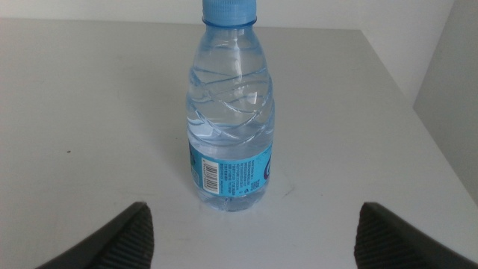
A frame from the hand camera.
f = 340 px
gap between jaw tips and the bottle? It's 11.2cm.
Work out how far left or right the blue cap is from the claw. Approximately 1.5cm left.
How far ahead of your fingertips is the blue cap, counting only the way the gripper faces? Still 10.2cm.
